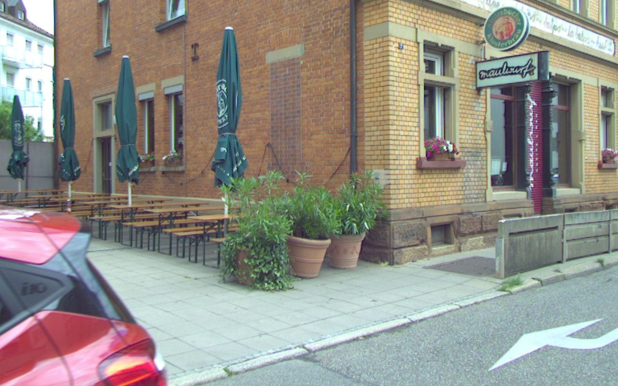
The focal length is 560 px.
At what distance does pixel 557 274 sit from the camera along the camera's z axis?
8709 mm

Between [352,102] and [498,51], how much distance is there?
3832 mm

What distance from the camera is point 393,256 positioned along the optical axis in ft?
30.3

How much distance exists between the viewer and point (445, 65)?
10.7 m

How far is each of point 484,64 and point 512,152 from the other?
2688 mm

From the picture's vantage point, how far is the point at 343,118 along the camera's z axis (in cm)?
999

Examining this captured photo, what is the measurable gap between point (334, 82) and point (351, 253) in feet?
9.97

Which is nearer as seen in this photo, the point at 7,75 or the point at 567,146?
the point at 567,146

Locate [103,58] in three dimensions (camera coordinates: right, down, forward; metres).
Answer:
(-6.37, -4.04, 16.69)

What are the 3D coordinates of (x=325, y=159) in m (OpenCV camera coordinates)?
(0.28, -0.60, 10.32)

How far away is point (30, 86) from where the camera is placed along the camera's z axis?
150ft

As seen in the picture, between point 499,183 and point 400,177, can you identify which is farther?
point 499,183

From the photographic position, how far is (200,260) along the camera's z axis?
9.12 meters

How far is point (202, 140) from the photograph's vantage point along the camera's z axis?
13087 mm

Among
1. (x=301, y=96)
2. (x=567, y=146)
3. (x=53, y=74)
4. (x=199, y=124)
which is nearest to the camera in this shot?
(x=301, y=96)

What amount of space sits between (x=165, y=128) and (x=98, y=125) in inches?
166

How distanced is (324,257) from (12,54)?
41391mm

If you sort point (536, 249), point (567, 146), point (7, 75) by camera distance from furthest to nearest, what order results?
1. point (7, 75)
2. point (567, 146)
3. point (536, 249)

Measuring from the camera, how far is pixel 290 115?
10907 mm

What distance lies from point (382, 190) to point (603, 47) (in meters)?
9.63

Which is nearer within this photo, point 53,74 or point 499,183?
point 499,183

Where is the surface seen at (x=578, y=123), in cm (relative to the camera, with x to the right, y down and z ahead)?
(674, -172, 1495)

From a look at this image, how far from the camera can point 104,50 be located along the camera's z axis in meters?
16.6
